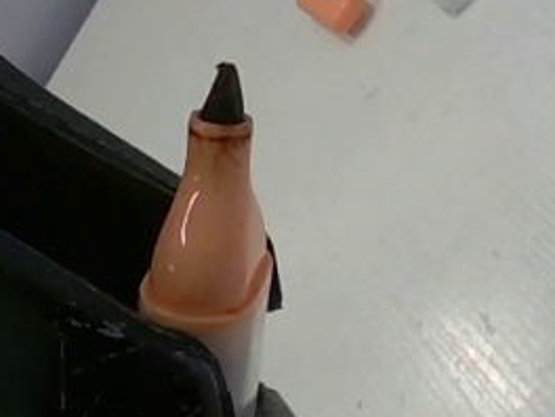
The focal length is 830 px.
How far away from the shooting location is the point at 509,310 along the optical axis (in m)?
0.368

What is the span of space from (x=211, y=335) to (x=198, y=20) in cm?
50.0

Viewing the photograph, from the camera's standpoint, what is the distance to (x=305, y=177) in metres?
0.470

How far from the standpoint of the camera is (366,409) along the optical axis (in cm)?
40.3

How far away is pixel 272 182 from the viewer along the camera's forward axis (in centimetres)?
48.7

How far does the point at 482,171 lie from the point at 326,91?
0.116 m

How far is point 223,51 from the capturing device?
0.545 meters

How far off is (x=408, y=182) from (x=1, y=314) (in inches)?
13.73

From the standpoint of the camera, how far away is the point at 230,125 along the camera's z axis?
9.5cm

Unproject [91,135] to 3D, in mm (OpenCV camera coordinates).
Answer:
(-25, -9, 110)

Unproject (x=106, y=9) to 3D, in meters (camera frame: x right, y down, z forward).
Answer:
(-0.135, -0.154, 0.658)

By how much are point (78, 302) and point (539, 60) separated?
0.345 meters

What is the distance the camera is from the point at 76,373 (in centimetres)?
9.0

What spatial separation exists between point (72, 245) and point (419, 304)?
0.995 ft

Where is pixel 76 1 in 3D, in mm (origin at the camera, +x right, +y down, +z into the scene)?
(-166, -169, 691)

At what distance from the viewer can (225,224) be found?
0.094 m

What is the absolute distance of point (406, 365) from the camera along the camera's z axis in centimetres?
39.5

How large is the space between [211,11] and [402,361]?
0.934 feet
